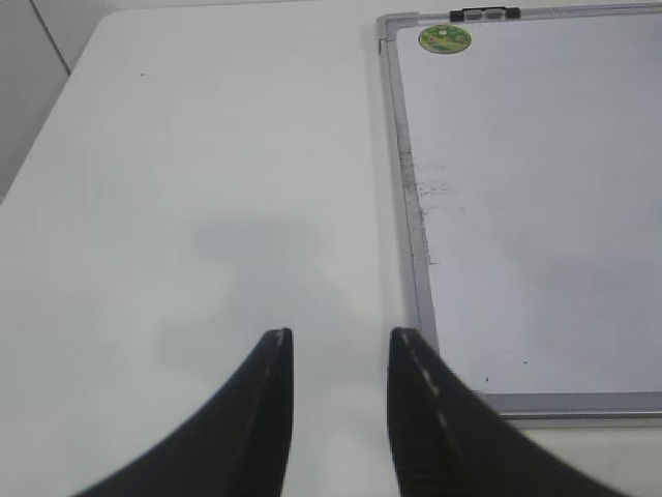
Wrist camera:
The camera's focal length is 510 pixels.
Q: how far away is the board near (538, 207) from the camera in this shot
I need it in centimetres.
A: 40.3
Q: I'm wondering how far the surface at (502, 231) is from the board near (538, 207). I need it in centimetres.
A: 3.9
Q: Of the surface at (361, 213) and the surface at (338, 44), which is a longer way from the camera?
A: surface at (338, 44)
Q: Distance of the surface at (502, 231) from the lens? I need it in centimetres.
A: 39.1
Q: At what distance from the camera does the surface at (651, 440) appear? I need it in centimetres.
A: 29.6
